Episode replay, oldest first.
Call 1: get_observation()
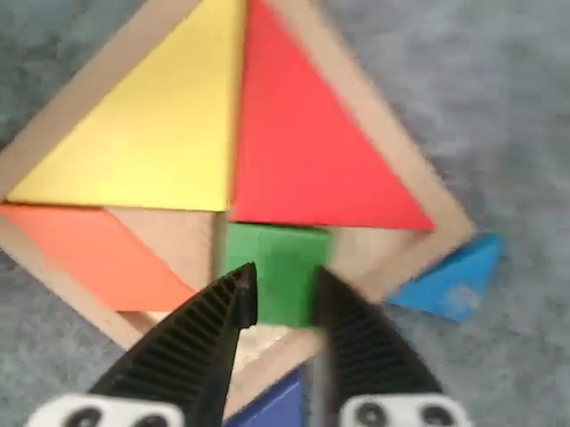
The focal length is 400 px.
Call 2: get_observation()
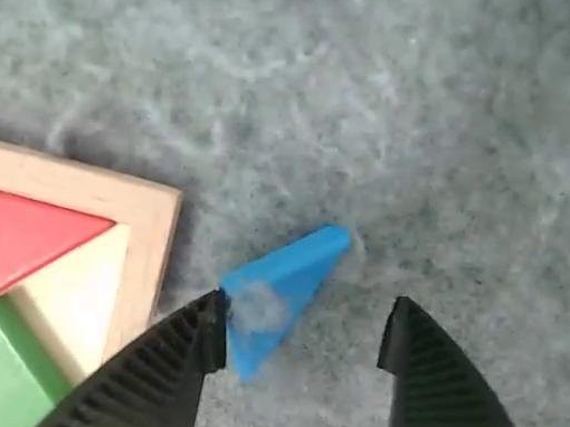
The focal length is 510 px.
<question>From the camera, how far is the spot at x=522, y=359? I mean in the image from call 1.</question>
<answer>~6.6 inches</answer>
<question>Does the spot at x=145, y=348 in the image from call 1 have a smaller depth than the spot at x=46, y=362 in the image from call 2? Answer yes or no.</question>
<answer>yes</answer>
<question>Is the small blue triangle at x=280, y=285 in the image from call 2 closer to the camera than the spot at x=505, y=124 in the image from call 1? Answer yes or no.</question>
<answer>yes</answer>
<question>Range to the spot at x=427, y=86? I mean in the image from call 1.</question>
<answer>~5.3 inches</answer>
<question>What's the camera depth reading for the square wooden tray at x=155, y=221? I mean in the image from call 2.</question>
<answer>~4.7 inches</answer>
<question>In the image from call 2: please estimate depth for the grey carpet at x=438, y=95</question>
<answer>~5.0 inches</answer>
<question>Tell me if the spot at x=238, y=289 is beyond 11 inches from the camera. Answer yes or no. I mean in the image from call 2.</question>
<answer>no</answer>
